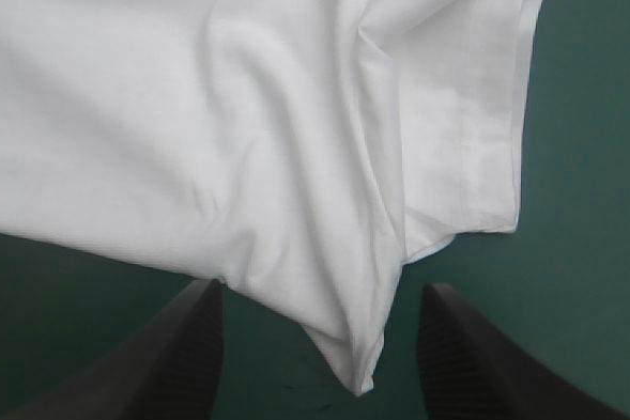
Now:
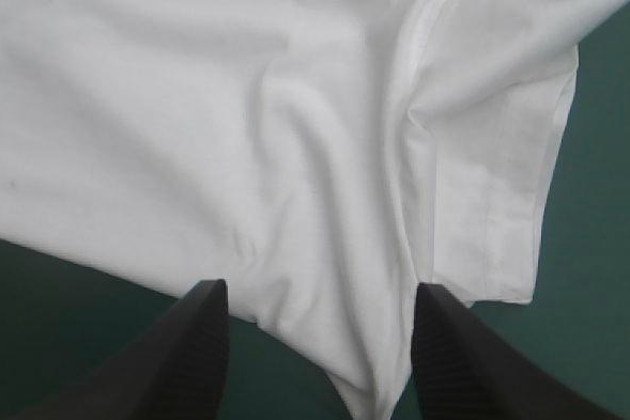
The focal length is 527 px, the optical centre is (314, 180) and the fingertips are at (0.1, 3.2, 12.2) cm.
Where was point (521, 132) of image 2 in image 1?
[487, 44]
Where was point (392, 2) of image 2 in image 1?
out of view
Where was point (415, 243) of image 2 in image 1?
[381, 174]
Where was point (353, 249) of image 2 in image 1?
[318, 191]
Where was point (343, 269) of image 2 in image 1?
[310, 216]
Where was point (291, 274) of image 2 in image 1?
[256, 226]
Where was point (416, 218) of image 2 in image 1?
[380, 147]
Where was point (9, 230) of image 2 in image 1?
out of view
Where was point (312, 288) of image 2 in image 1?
[280, 238]
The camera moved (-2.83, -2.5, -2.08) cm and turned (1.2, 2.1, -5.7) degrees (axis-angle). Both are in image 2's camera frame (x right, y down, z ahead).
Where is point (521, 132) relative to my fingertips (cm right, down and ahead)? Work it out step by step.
Match in image 1: (487, 44)
Lens distortion: small
With the camera's turn undone = (487, 44) rotated by (-1.2, -2.1, 5.7) degrees = (477, 74)
Disparity in y = 74 - 132 = -58 px
Pixels from centre = 74 - 180 = -106 px
Depth = (focal length * move down - pixels from centre * move ahead) / disparity = (527 * (-2.5) - (-106) * (-2.08)) / (-58) = (-1317.5 - 220.48) / (-58) = -1537.98 / (-58) = 26.5 cm
Right of the camera = (x - centre x) * depth / focal length = (521 - 314) * 26.5 / 527 = 10.4 cm
Down from the camera = (y - centre y) * depth / focal length = (132 - 180) * 26.5 / 527 = -2.4 cm
Offset = (right, down, depth) - fingertips = (10.4, -2.4, 26.5) - (0.1, 3.2, 12.2) = (10.3, -5.6, 14.3) cm
Is that point where the fingertips would close? no
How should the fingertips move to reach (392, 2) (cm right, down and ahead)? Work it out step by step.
Match in image 1: out of view, so can't triangulate
Depth by eye ≈ 29.7 cm
Right of the camera = (x - centre x) * depth / focal length = (392 - 314) * 29.7 / 527 = 4.4 cm
Down from the camera = (y - centre y) * depth / focal length = (2 - 180) * 29.7 / 527 = -10.0 cm
Offset = (right, down, depth) - fingertips = (4.4, -10.0, 29.7) - (0.1, 3.2, 12.2) = (4.3, -13.2, 17.5) cm
Is that point where the fingertips would close? no
